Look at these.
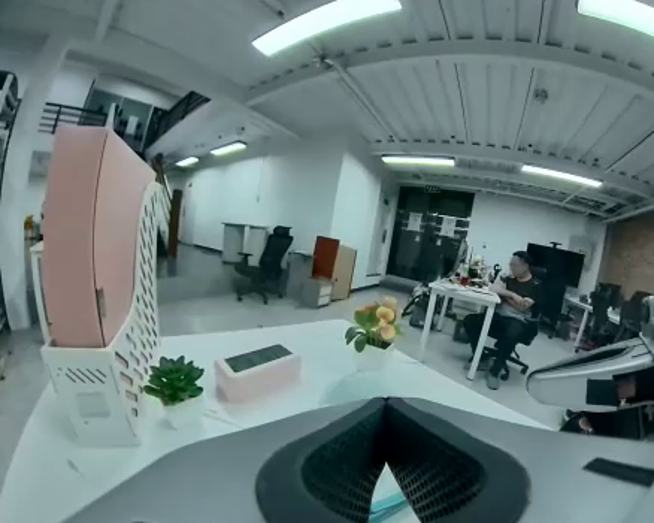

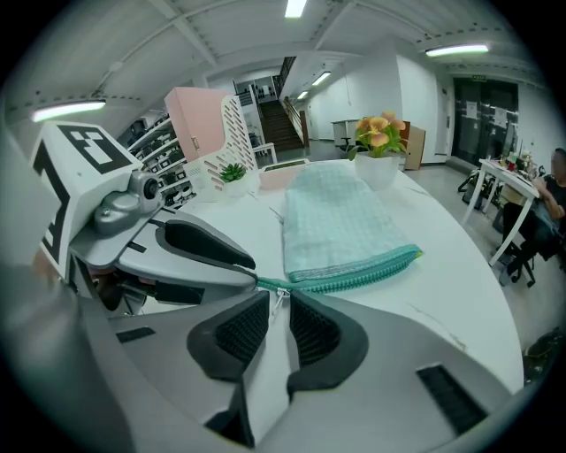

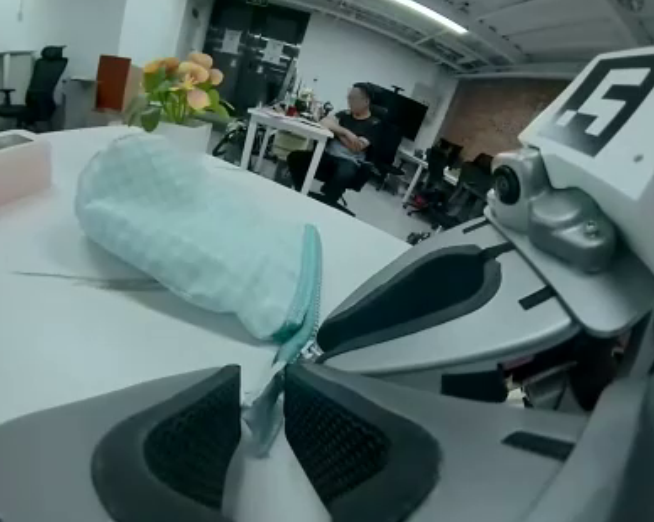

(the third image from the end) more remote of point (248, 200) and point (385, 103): Point (248, 200)
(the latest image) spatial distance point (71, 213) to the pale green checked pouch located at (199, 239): 0.4 ft
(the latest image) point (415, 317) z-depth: 0.5 ft
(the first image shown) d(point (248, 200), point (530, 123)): 15.5 ft
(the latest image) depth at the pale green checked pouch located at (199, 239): 0.5 ft
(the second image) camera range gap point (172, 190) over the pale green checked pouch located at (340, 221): 8.3 ft
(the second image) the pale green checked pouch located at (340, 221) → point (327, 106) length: 16.8 ft
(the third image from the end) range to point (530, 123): 6.1 ft
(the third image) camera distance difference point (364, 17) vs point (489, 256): 10.5 ft
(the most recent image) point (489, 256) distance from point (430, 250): 0.1 ft
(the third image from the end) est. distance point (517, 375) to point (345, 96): 12.7 ft
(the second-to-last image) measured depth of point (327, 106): 10.8 ft
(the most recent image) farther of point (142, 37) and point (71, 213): Point (142, 37)
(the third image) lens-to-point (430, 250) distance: 0.5 ft
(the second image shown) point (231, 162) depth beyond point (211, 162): 0.2 ft
